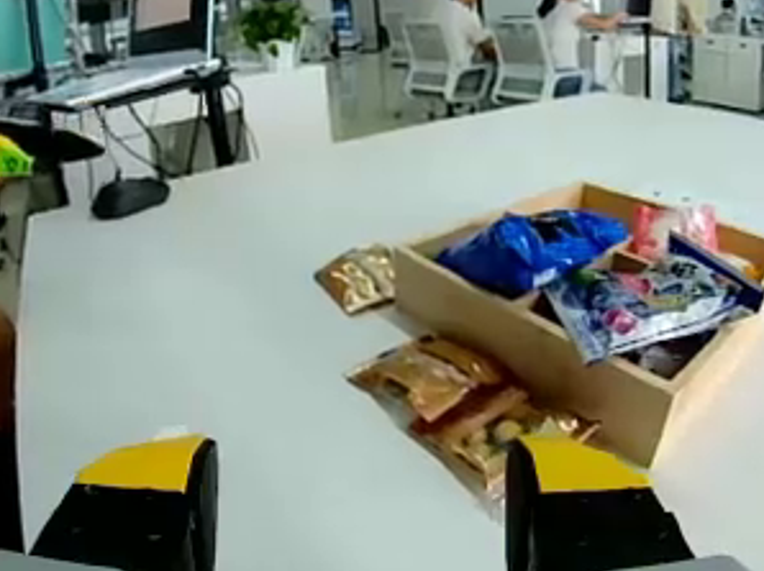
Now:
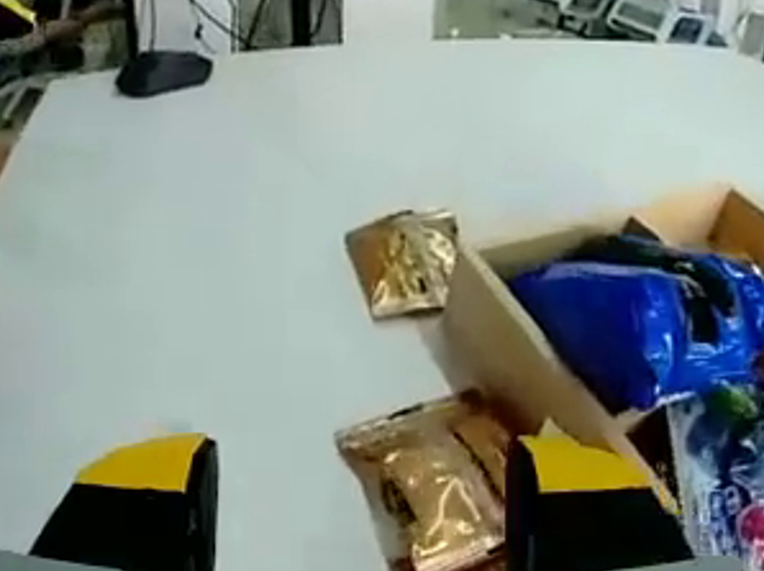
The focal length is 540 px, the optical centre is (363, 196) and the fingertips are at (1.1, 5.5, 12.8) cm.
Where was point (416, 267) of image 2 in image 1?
[369, 279]
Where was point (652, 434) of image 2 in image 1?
[541, 305]
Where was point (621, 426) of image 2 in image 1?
[521, 305]
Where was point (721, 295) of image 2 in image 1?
[564, 223]
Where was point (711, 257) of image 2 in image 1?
[558, 211]
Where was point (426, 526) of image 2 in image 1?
[417, 392]
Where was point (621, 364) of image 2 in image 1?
[510, 271]
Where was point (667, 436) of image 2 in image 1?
[549, 302]
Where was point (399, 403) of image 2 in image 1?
[380, 351]
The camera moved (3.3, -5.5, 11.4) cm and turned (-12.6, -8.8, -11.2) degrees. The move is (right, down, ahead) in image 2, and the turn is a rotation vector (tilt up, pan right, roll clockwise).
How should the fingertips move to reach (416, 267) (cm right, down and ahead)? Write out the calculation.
Match in image 1: (369, 279)
Lens distortion: small
With the camera's turn undone = (369, 279) rotated by (12.6, 8.8, 11.2) degrees = (447, 168)
Parallax in y = 168 − 267 = -99 px
Pixels from centre = 168 − 196 = -28 px
Depth = (focal length × move down − pixels from centre × move ahead) ÷ parallax = (540 × (-5.5) − (-28) × 11.4) ÷ (-99) = (-2970 − (-319.2)) ÷ (-99) = -2650.8 ÷ (-99) = 26.8 cm
Right of the camera = (x − centre x) × depth ÷ focal length = (416 − 363) × 26.8 ÷ 540 = 2.6 cm
Down from the camera = (y − centre y) × depth ÷ focal length = (267 − 196) × 26.8 ÷ 540 = 3.5 cm
Offset = (right, down, depth) − fingertips = (2.6, 3.5, 26.8) − (1.1, 5.5, 12.8) = (1.5, -2.0, 14.0) cm
Between the fingers? no
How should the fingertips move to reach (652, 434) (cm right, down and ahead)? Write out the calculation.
Match in image 1: (541, 305)
Lens distortion: too large to triangulate
Estimated depth ≈ 14.8 cm
Right of the camera ≈ 9.6 cm
Down from the camera ≈ 7.9 cm
Offset = (right, down, depth) − fingertips = (9.6, 7.9, 14.8) − (1.1, 5.5, 12.8) = (8.5, 2.4, 2.0) cm
Between the fingers? no
